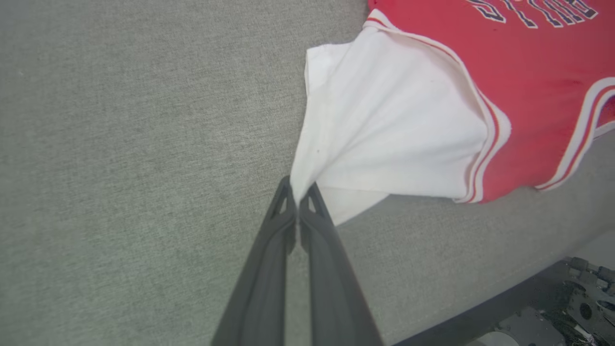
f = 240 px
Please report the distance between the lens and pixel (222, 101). Approx. 16.0cm
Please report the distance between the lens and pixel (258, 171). Approx. 15.1cm
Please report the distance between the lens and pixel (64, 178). Approx. 13.8cm
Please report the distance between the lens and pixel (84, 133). Approx. 14.6cm
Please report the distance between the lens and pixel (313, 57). Approx. 16.9cm
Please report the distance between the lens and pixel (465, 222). Approx. 16.4cm
